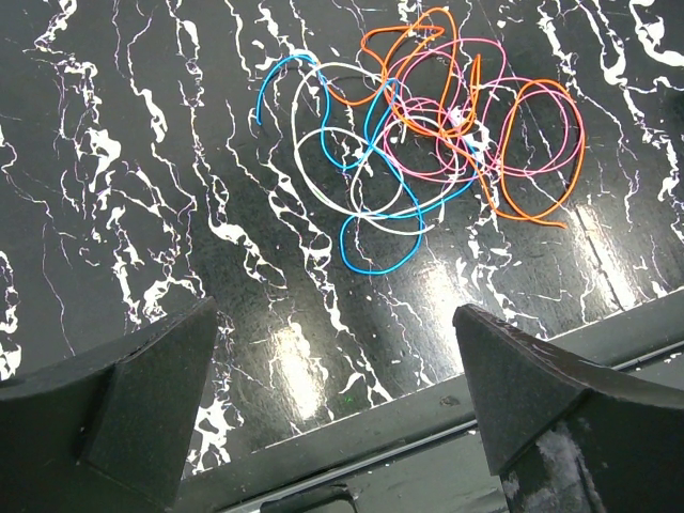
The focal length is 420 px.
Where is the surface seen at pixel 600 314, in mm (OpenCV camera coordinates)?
(199, 42, 320)

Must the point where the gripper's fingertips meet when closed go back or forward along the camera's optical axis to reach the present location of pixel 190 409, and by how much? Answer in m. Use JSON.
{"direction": "back", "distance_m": 0.027}

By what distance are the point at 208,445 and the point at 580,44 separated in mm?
449

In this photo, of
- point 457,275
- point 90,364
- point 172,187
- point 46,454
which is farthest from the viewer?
point 172,187

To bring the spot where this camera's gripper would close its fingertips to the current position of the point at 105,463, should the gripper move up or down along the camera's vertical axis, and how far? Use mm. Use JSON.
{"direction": "down", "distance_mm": 19}

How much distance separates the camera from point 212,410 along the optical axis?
335 mm

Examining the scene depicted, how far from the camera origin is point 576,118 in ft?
1.105

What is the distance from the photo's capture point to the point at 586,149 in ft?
1.094

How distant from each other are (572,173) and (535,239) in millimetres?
62

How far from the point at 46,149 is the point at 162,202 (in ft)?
0.406

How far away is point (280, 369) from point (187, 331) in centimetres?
22.6

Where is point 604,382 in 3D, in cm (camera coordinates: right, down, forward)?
(5.1, 2.4, 8.0)

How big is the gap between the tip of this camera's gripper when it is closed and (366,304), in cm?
18.7

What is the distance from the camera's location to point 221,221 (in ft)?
1.150

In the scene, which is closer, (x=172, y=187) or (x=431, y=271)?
(x=431, y=271)

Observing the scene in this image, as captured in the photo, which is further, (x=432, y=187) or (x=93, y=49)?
(x=93, y=49)

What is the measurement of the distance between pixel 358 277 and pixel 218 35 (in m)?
0.250

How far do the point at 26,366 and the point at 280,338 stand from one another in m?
0.221

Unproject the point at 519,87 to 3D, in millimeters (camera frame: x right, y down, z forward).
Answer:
(146, -144, 343)

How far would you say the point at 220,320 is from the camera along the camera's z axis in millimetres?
342

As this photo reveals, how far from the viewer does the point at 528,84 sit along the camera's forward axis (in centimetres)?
34.1

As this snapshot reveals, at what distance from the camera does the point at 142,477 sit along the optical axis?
9.3cm

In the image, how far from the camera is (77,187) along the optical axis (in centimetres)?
36.4

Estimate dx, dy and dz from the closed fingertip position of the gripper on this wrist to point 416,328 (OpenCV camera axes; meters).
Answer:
(0.059, 0.035, 0.180)

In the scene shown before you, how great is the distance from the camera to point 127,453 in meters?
0.086

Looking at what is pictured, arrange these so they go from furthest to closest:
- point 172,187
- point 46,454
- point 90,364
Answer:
1. point 172,187
2. point 90,364
3. point 46,454
